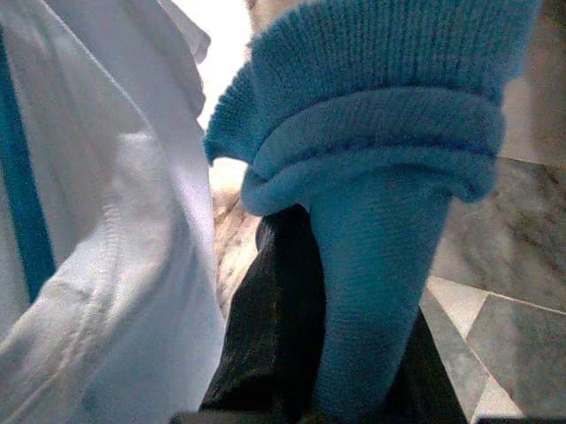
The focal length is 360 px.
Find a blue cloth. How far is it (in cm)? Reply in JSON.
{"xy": [374, 132], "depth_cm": 5.7}
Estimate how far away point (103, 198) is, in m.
0.159
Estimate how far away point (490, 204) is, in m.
0.748
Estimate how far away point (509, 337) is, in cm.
65.6
